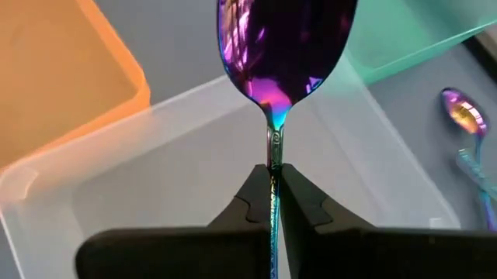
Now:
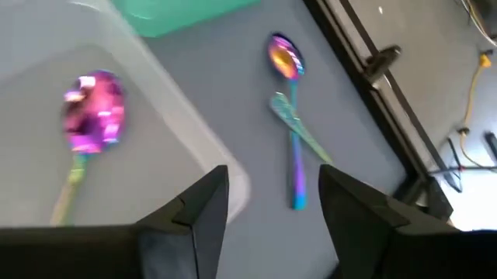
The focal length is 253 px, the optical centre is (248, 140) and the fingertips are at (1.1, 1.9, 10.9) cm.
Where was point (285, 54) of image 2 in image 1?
[463, 109]
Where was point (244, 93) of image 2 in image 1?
[423, 147]
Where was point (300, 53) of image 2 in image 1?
[480, 107]
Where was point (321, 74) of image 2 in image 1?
out of view
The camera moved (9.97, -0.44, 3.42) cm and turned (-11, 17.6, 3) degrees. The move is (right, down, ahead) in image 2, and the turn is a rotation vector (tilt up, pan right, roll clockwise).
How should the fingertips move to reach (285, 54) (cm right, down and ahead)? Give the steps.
In image 1: (463, 109)
Lens distortion: small
Without the rotation = (463, 109) rotated by (11, -17.6, -3) degrees = (357, 60)
Shift in x = 357 - 285 = 72 px
Pixels from centre = 357 - 248 = 109 px
Depth = (focal length × move right - pixels from centre × move ahead) / shift = (253 × 9.97 - 109 × 3.42) / 72 = (2522.41 - 372.78) / 72 = 2149.63 / 72 = 29.9 cm
Right of the camera = (x - centre x) × depth / focal length = (285 - 248) × 29.9 / 253 = 4.4 cm
Down from the camera = (y - centre y) × depth / focal length = (54 - 140) × 29.9 / 253 = -10.2 cm
Offset = (right, down, depth) - fingertips = (4.4, -10.2, 29.9) - (1.1, 1.9, 10.9) = (3.3, -12.1, 19.0) cm
Would closing now pinch that exact spot? no
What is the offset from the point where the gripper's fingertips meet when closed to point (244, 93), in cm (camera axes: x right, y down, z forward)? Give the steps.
In image 1: (423, 147)
Lens distortion: small
Without the rotation = (423, 147) rotated by (11, -17.6, -3) degrees = (326, 94)
Shift in x = 326 - 244 = 82 px
Pixels from centre = 326 - 248 = 78 px
Depth = (focal length × move right - pixels from centre × move ahead) / shift = (253 × 9.97 - 78 × 3.42) / 82 = (2522.41 - 266.76) / 82 = 2255.65 / 82 = 27.5 cm
Right of the camera = (x - centre x) × depth / focal length = (244 - 248) × 27.5 / 253 = -0.4 cm
Down from the camera = (y - centre y) × depth / focal length = (93 - 140) × 27.5 / 253 = -5.1 cm
Offset = (right, down, depth) - fingertips = (-0.4, -5.1, 27.5) - (1.1, 1.9, 10.9) = (-1.5, -7.0, 16.6) cm
Would closing now pinch that exact spot? no
